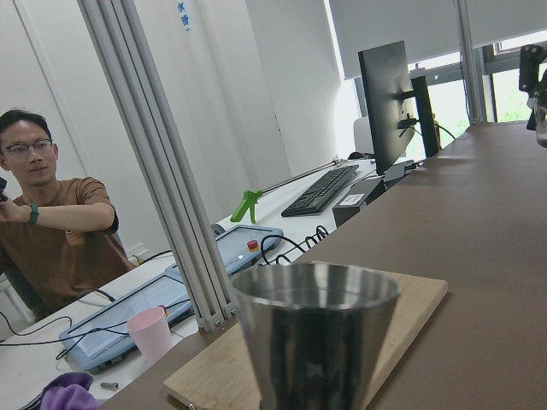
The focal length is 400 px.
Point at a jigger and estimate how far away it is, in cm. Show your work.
Pixel: (314, 319)
Edge pixels: (244, 336), (384, 336)
Span in the image = 384 - 244 = 140 px
Real span ~ 3.5 cm
Depth = focal length * real span / span in the image = 400 * 3.5 / 140 = 10.0 cm
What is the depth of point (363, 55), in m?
0.97
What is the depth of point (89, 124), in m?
2.37
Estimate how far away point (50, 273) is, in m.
1.40
